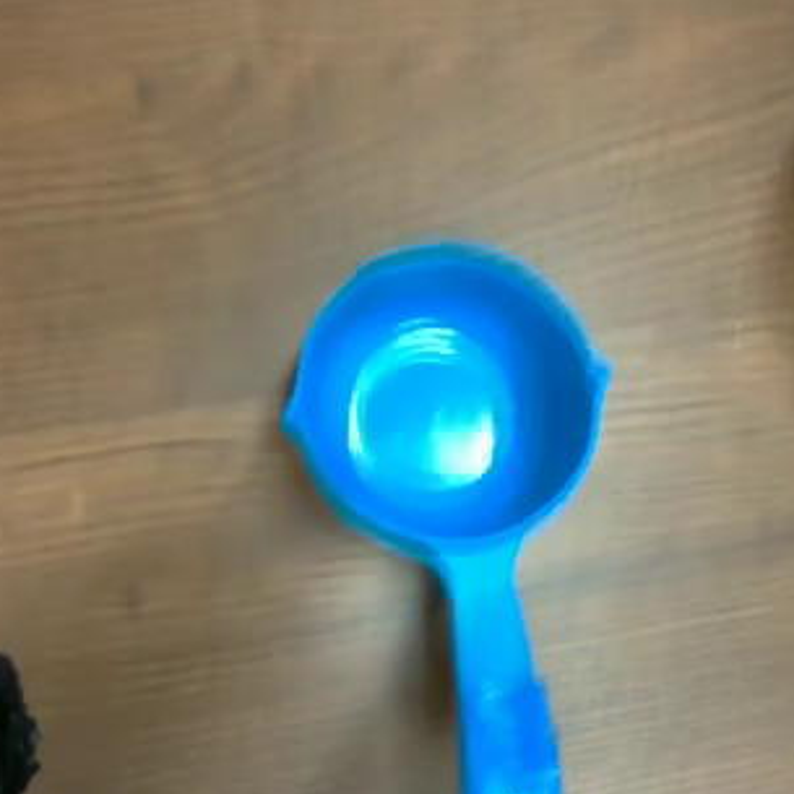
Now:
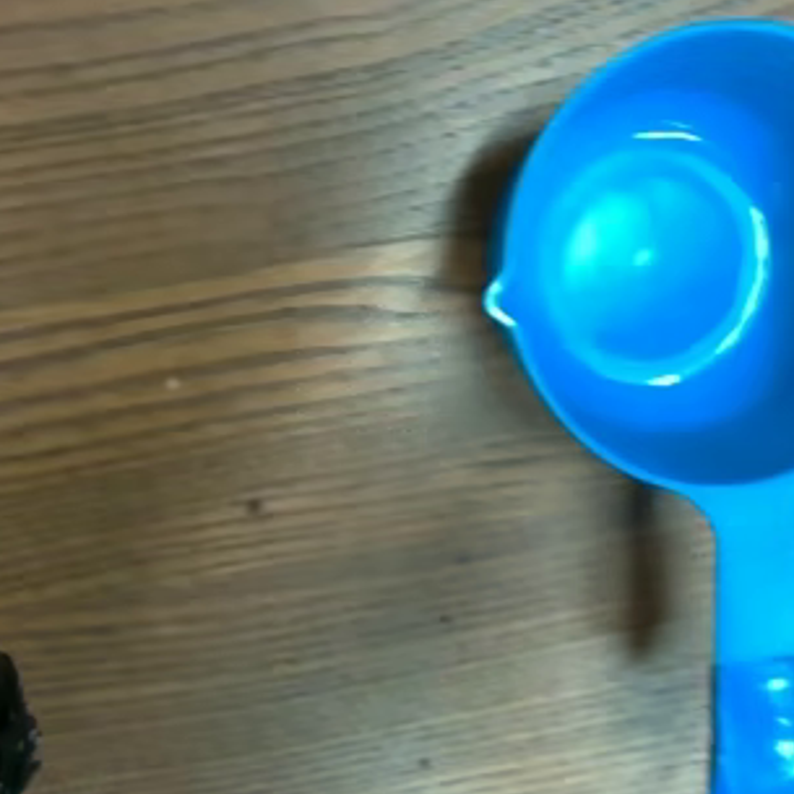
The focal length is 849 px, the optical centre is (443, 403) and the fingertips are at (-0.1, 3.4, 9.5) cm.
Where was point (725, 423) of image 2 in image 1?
[468, 505]
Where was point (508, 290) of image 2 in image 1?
[299, 406]
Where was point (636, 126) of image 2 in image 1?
[401, 318]
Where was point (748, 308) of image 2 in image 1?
[494, 437]
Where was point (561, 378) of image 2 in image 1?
[341, 471]
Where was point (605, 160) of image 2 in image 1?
[381, 340]
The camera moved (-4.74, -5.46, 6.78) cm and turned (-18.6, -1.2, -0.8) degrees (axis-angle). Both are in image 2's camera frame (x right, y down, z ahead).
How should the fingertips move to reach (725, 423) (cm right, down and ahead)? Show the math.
In image 1: (468, 505)
Lens distortion: small
Without the rotation = (468, 505) rotated by (18.6, 1.2, 0.8) degrees = (487, 227)
Parallax in x = 487 - 725 = -238 px
Pixels from centre = 487 - 443 = 44 px
Depth = (focal length * move right - pixels from centre * move ahead) / parallax = (849 * (-4.74) - 44 * 6.78) / (-238) = (-4024.26 - 298.32) / (-238) = -4322.58 / (-238) = 18.2 cm
Right of the camera = (x - centre x) * depth / focal length = (725 - 443) * 18.2 / 849 = 6.0 cm
Down from the camera = (y - centre y) * depth / focal length = (423 - 403) * 18.2 / 849 = 0.4 cm
Offset = (right, down, depth) - fingertips = (6.0, 0.4, 18.2) - (-0.1, 3.4, 9.5) = (6.1, -3.0, 8.7) cm
Between the fingers? no
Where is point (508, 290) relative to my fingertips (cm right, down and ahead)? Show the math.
In image 1: (299, 406)
Lens distortion: small
Without the rotation = (299, 406) rotated by (18.6, 1.2, 0.8) degrees = (312, 119)
Parallax in x = 312 - 508 = -196 px
Pixels from centre = 312 - 443 = -131 px
Depth = (focal length * move right - pixels from centre * move ahead) / parallax = (849 * (-4.74) - (-131) * 6.78) / (-196) = (-4024.26 - (-888.18)) / (-196) = -3136.08 / (-196) = 16.0 cm
Right of the camera = (x - centre x) * depth / focal length = (508 - 443) * 16.0 / 849 = 1.2 cm
Down from the camera = (y - centre y) * depth / focal length = (290 - 403) * 16.0 / 849 = -2.1 cm
Offset = (right, down, depth) - fingertips = (1.2, -2.1, 16.0) - (-0.1, 3.4, 9.5) = (1.3, -5.5, 6.5) cm
Between the fingers? no
